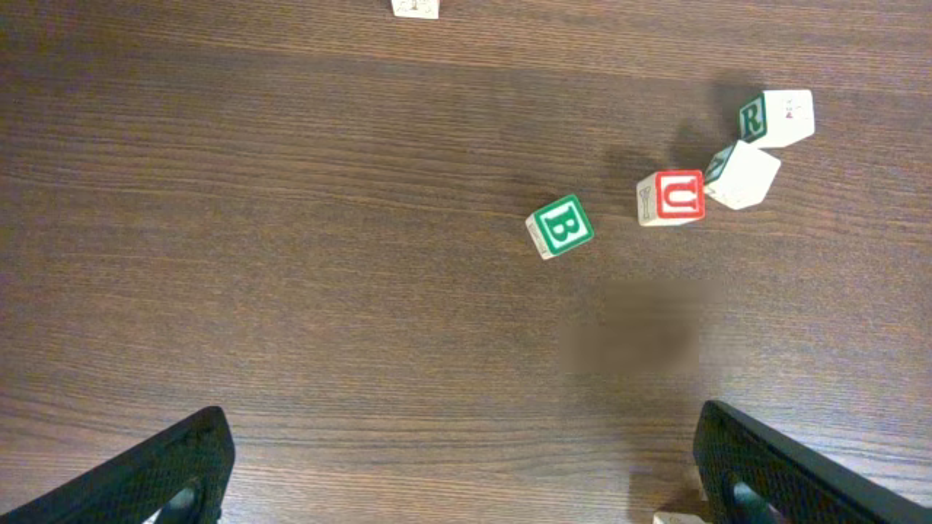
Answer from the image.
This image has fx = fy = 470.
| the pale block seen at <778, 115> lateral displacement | Right by 199mm |
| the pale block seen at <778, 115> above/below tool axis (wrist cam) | Up by 25mm |
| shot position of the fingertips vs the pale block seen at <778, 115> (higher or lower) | Lower |
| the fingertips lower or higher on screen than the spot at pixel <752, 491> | Higher |
